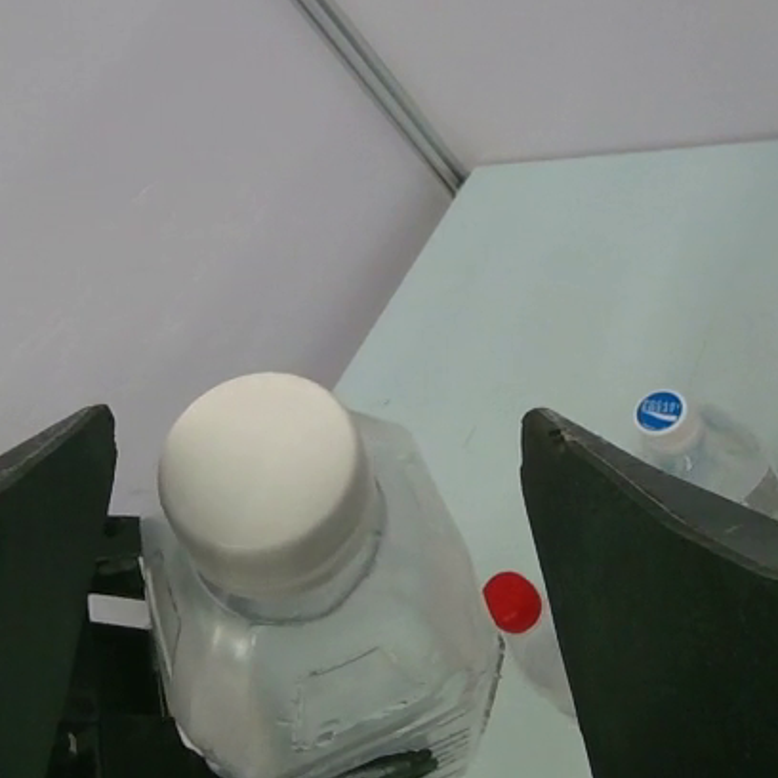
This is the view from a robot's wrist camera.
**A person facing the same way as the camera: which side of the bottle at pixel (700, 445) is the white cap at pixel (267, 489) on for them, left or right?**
left

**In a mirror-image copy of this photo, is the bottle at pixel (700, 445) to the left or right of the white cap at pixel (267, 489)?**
left

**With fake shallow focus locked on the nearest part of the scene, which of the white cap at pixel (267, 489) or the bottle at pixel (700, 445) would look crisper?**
the white cap

